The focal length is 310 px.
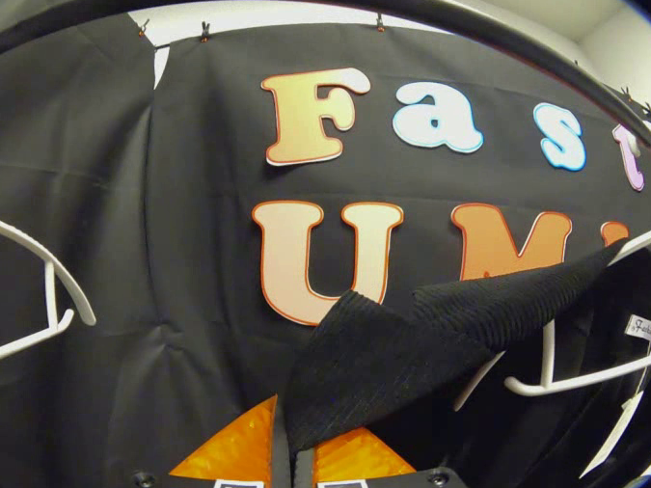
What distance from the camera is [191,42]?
0.788 m

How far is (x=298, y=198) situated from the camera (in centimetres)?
70.9

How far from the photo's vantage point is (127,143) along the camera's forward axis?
639 millimetres

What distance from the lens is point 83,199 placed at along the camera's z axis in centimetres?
49.4

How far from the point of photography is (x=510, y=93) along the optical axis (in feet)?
2.336

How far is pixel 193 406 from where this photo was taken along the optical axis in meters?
0.669

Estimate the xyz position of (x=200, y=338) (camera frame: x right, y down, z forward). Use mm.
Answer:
(-315, 272, 705)

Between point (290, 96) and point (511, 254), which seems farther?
point (290, 96)

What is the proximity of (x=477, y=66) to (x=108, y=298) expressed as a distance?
49.19 inches

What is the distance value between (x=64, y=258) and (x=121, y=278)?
0.524 feet

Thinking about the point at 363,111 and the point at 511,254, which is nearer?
the point at 511,254

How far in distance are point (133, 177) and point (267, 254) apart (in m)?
0.406

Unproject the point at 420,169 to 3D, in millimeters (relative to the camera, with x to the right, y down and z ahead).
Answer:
(231, -202, 695)

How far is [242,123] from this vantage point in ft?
2.430

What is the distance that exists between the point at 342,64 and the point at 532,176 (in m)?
0.634

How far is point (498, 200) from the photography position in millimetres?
659

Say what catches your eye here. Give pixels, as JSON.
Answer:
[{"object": "white tag", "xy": [643, 327]}, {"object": "black garment", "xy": [380, 359]}]

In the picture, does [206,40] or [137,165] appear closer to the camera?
[137,165]
